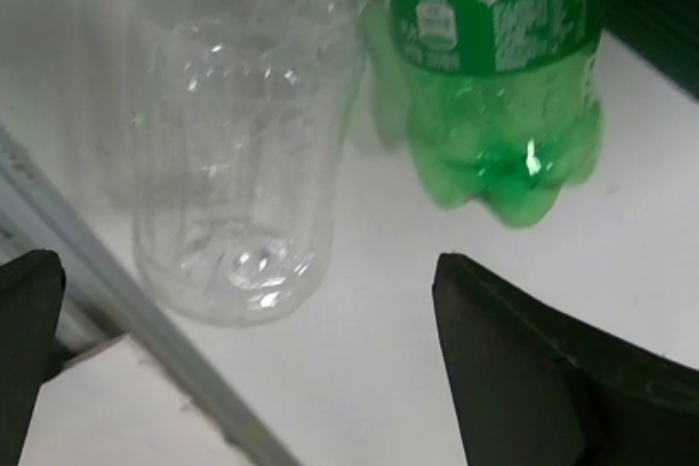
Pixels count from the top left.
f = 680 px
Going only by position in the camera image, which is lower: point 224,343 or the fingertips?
Point 224,343 is lower in the camera image.
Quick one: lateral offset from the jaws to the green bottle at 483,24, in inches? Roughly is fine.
It comes to 2 inches right.
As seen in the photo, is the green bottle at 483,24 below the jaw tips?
No.
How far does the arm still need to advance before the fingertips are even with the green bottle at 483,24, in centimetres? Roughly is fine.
Looks like 6 centimetres.
